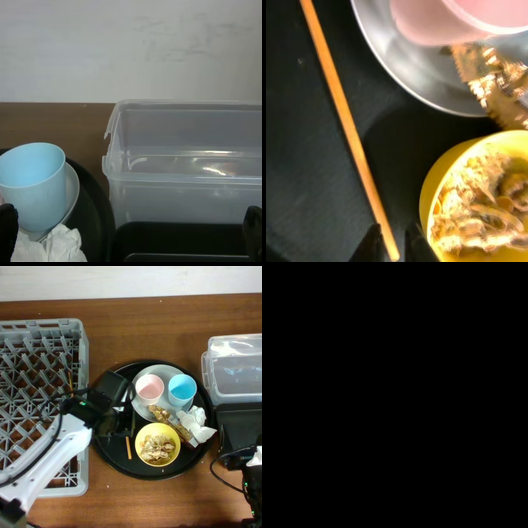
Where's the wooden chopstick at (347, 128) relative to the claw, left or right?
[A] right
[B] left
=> B
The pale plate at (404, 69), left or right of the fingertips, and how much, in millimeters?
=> right by 6 millimetres
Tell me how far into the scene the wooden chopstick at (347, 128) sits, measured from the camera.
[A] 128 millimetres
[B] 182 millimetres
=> B
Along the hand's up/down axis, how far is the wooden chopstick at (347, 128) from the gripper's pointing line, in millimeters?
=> up by 2 millimetres
